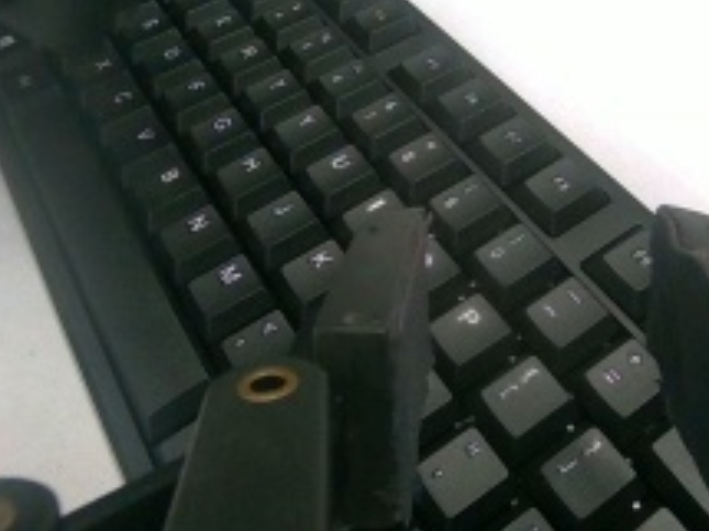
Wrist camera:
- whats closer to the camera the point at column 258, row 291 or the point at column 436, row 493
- The point at column 436, row 493.
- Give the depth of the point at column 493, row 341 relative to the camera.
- 14.8 centimetres.
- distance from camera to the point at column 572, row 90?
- 21.7 centimetres.
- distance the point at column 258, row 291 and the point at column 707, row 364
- 11.0 centimetres.
